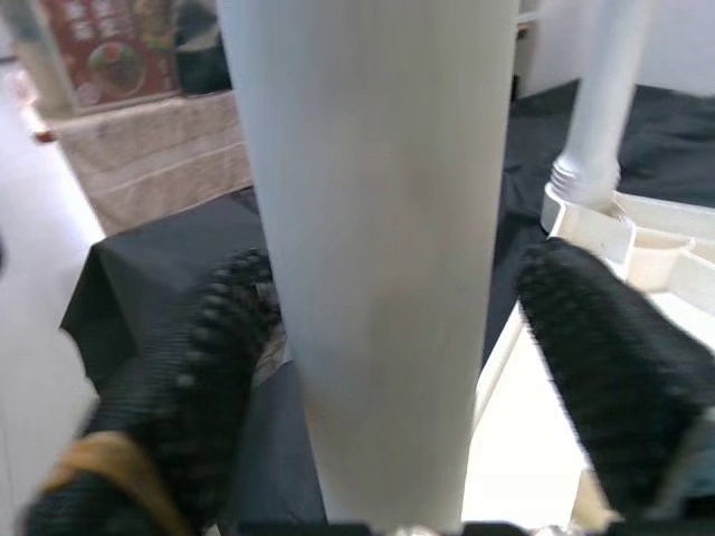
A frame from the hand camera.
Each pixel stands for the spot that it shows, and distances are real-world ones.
> Estimate the distance that separates the spot at (407, 480) and the spot at (415, 201). A rough figure will do.
Around 0.06 metres
> Which of these two is further from the camera: the leg seen at (374, 256), the spot at (407, 480)?
The spot at (407, 480)
> Given the spot at (115, 37) and the spot at (327, 144), return the one closer to the camera.
The spot at (327, 144)
> Need depth of the spot at (415, 201) from the camera. A rough figure will do.
Around 0.06 metres
> how far is the spot at (327, 144) from the spot at (266, 143) in real life
A rough figure will do.
Around 0.01 metres
> Distance of the spot at (266, 218) from the lens? A rough figure will do.
Around 0.07 metres
